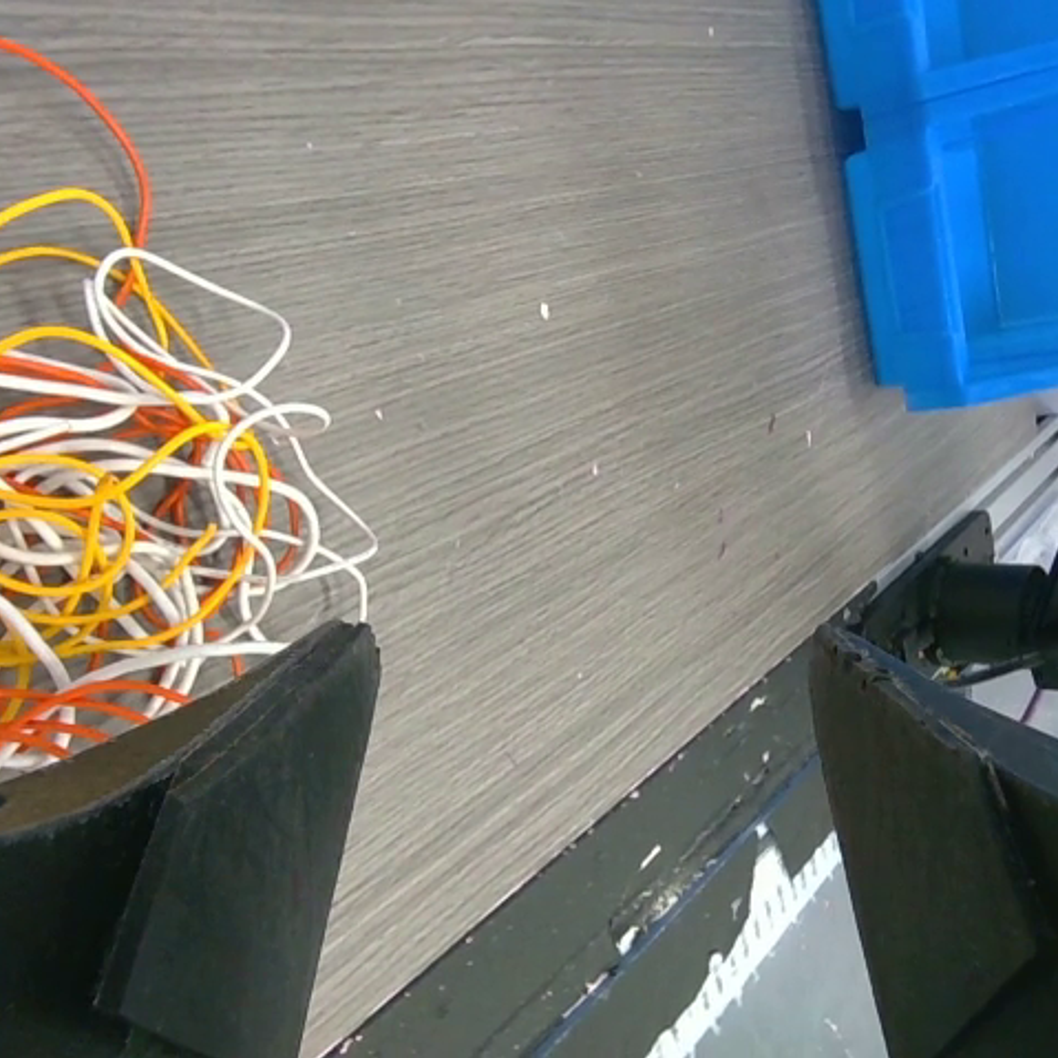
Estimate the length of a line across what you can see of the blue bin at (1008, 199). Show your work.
True span: about 14.6 cm
Edges: (996, 85), (1042, 387)
Span in pixels = sqrt((1042 - 996)^2 + (387 - 85)^2) = 305 px
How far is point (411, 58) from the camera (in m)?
0.27
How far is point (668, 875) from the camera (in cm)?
36.6
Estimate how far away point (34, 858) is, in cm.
5.9
